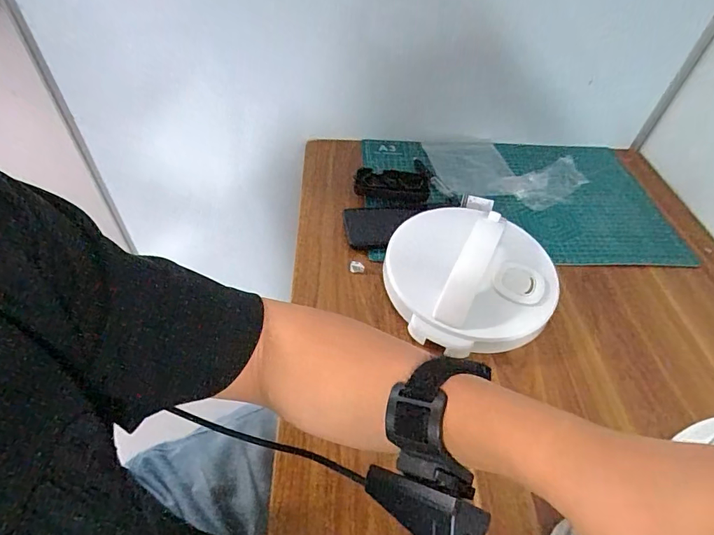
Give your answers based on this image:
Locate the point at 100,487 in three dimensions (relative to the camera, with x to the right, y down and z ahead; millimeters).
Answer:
(-180, 154, 315)

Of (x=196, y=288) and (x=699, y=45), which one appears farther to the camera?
(x=699, y=45)

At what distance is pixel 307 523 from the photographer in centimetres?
36.1

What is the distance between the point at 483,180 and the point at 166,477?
591 millimetres

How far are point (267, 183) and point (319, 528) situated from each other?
0.66 metres

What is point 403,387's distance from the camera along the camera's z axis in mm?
254

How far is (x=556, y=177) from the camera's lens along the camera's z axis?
0.67m

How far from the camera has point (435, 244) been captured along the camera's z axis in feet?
1.75

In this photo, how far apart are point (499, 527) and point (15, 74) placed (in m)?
0.86

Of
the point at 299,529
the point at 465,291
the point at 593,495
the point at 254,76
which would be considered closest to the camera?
the point at 593,495

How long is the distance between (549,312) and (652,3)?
446 mm

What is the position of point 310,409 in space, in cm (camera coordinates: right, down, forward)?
(-3.0, 9.0, 28.4)

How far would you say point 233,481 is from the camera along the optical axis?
510 millimetres

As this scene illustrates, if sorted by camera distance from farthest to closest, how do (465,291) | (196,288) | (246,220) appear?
(246,220), (465,291), (196,288)

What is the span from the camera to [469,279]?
50.4 cm

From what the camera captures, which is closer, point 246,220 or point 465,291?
point 465,291

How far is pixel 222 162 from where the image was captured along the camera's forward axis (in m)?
0.82

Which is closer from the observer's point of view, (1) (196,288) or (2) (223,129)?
(1) (196,288)

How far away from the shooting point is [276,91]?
2.251 feet

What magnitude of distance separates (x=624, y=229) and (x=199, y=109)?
0.67m

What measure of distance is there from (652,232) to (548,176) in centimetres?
16.0

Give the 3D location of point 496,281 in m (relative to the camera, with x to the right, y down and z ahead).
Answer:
(0.159, 0.016, 0.510)

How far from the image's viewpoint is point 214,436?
54.8 cm
